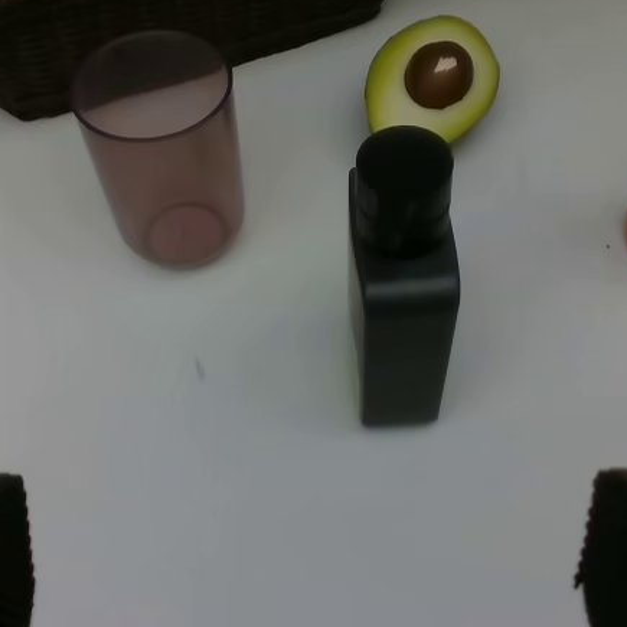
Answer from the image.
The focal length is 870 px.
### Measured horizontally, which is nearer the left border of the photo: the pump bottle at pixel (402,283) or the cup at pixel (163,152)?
The cup

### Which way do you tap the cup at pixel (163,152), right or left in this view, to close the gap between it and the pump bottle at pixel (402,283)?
Right

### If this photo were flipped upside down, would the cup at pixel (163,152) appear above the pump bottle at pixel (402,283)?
No

